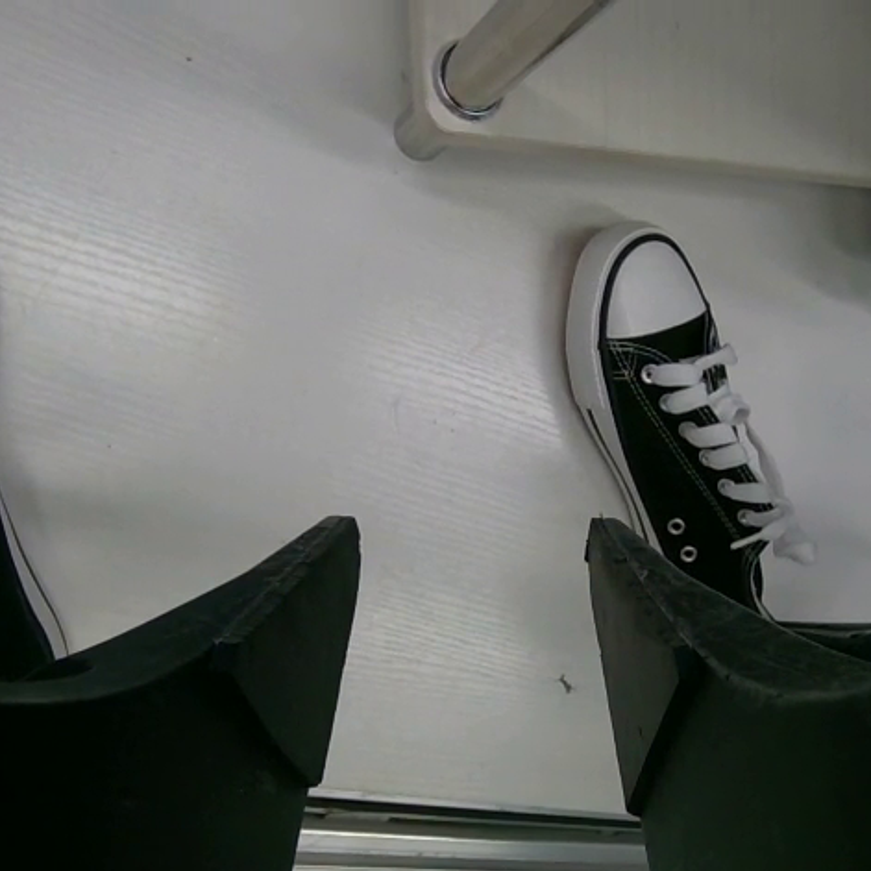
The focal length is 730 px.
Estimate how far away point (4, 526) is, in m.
0.27
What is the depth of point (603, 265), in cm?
35.5
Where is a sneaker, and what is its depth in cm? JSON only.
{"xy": [650, 359], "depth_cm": 35.7}
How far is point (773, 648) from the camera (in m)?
0.08
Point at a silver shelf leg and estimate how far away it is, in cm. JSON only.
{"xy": [515, 37], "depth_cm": 22.8}
